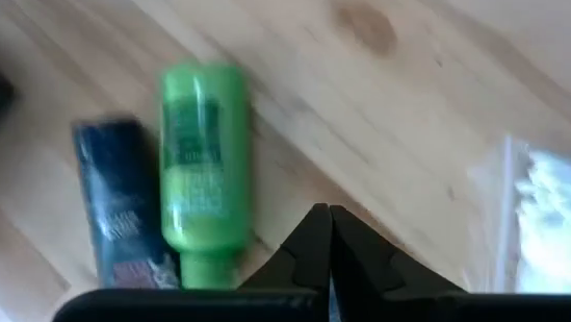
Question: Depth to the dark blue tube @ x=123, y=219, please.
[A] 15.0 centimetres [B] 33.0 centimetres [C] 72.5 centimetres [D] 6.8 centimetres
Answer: A

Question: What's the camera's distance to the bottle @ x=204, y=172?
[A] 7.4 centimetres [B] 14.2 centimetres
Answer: B

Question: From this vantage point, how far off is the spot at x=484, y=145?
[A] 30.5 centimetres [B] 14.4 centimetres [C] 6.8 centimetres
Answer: B

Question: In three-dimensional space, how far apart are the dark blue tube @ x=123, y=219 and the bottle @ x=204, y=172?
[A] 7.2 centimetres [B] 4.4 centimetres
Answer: B

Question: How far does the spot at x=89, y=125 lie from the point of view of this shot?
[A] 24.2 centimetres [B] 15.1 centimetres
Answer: B

